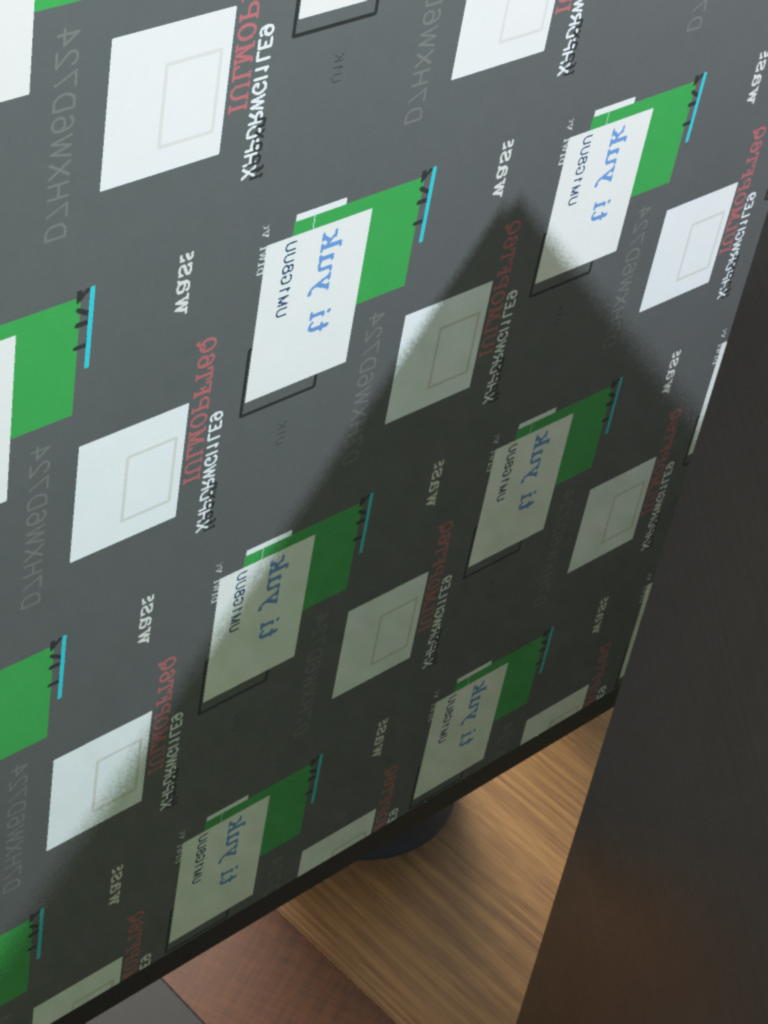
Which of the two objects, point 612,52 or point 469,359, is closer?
point 612,52

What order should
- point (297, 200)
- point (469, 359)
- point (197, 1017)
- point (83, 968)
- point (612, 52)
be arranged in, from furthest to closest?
point (197, 1017) > point (83, 968) > point (469, 359) > point (612, 52) > point (297, 200)

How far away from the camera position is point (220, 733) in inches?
22.68

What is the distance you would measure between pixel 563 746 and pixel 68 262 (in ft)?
1.695

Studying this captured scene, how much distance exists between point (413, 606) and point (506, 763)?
0.124m

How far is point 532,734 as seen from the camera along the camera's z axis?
28.17 inches

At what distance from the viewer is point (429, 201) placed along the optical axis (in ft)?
1.658

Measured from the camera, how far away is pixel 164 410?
0.480 m

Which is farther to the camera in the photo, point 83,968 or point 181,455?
point 83,968

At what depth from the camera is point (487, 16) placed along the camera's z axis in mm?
481

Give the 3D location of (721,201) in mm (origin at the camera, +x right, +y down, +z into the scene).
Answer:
(94, -86, 601)

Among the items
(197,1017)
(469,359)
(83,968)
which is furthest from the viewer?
(197,1017)

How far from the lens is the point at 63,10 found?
39.3cm

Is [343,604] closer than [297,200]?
No

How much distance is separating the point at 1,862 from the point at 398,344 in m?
0.162

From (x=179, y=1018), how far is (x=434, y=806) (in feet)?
0.449

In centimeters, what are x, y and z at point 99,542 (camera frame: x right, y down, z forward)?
(-6.5, 0.7, 49.1)

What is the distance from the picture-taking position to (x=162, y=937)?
0.618 meters

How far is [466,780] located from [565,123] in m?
0.253

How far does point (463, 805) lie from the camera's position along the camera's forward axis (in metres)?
0.872

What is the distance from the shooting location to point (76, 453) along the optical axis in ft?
1.534

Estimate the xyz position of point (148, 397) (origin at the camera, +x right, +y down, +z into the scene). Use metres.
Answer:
(-0.052, -0.025, 0.474)

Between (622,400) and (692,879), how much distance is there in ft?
0.605
